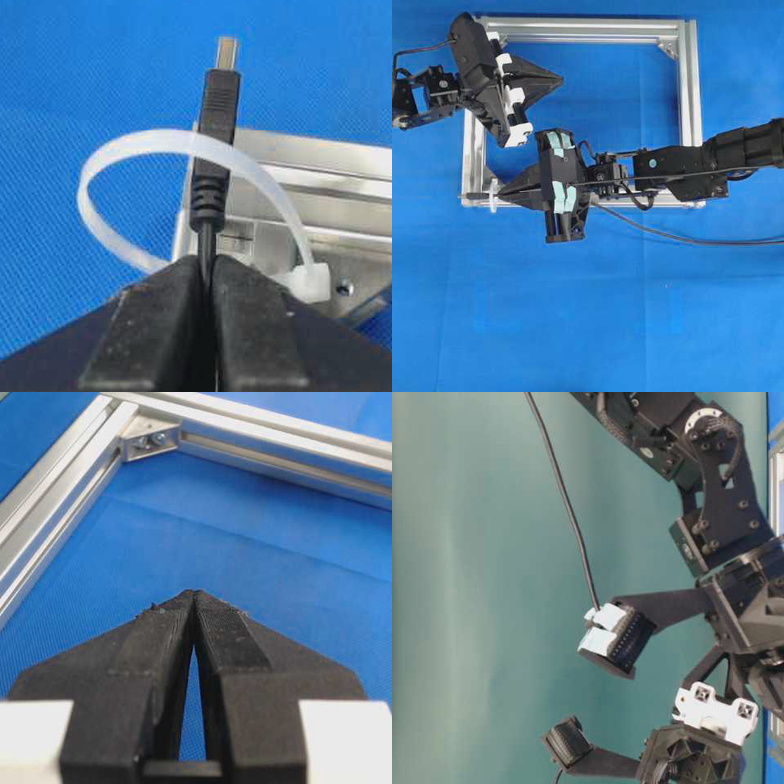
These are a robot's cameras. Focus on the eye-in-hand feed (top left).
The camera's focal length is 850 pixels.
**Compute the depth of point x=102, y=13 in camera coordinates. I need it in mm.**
I'd say 267 mm.

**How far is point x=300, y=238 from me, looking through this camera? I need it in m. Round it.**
Roughly 0.16 m from the viewpoint.

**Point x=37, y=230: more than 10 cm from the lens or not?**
yes

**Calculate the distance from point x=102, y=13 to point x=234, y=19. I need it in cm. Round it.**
Somewhere around 4 cm.

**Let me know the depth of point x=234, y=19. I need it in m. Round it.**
Roughly 0.27 m from the viewpoint.

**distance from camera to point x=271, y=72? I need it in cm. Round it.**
It's about 26 cm away.

